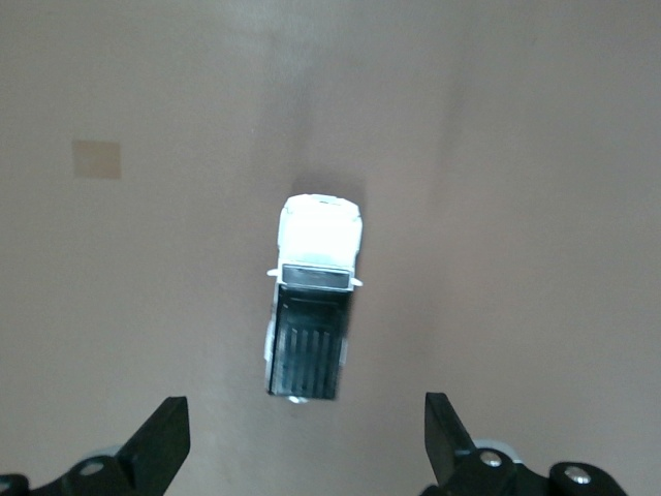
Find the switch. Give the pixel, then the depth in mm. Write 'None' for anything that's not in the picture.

None

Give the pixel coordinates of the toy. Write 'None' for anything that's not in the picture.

(x=311, y=311)

